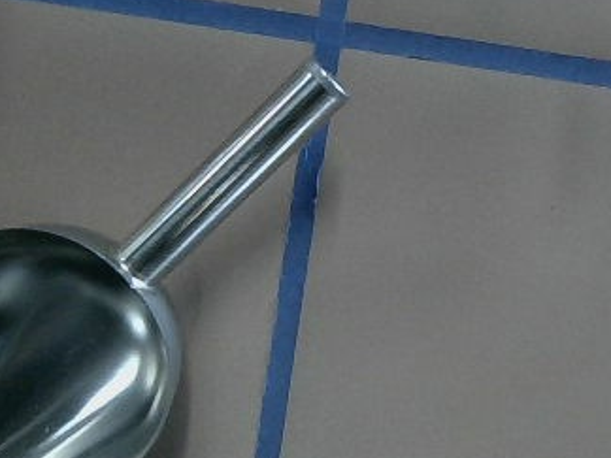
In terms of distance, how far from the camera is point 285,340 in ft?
1.13

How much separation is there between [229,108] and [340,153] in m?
0.05

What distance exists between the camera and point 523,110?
1.095 feet

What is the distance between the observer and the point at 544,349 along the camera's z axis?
0.34 m

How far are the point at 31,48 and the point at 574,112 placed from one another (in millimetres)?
209

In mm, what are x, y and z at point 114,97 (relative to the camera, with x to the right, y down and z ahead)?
(-73, -50, 341)

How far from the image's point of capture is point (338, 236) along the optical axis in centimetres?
34.0

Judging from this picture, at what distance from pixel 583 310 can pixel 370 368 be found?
0.286ft

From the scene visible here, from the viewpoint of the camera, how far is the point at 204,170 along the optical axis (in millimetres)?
293

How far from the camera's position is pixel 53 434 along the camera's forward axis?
330 mm

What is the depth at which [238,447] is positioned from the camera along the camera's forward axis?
34.6 cm

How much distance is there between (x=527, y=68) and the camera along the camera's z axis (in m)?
0.33

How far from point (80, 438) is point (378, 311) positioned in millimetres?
122

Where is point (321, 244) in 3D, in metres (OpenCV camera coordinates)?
(0.006, 0.006, 0.340)

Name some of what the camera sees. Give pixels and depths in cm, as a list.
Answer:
- metal scoop (17, 381): 32.9 cm
